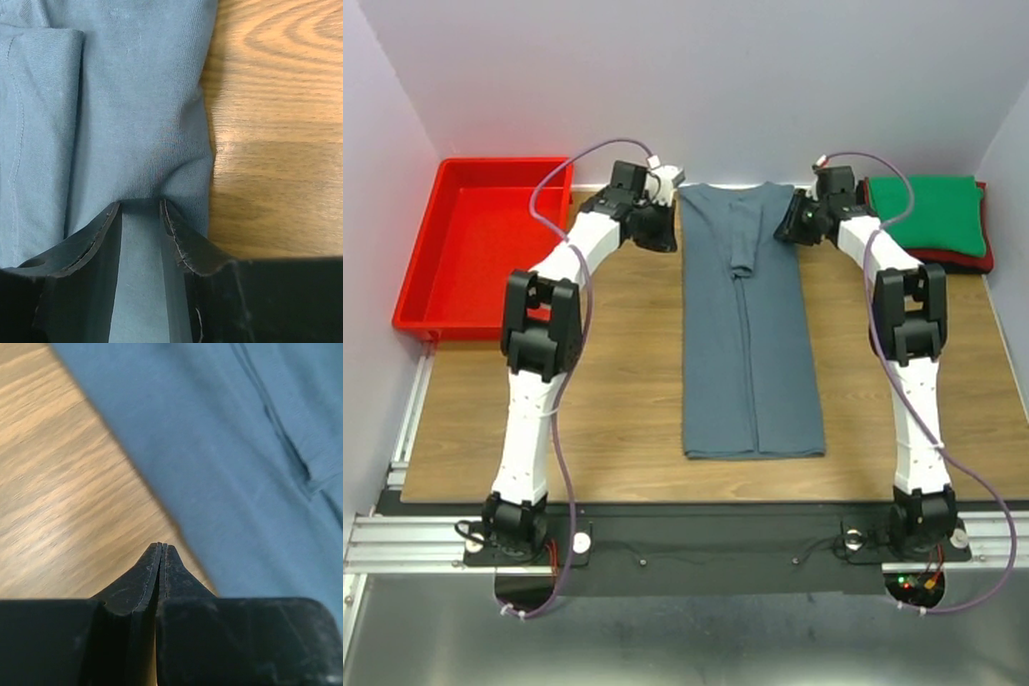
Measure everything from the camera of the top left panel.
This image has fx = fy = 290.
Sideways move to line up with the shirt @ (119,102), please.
1.0 cm left
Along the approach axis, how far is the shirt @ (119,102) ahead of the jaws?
approx. 4.2 cm
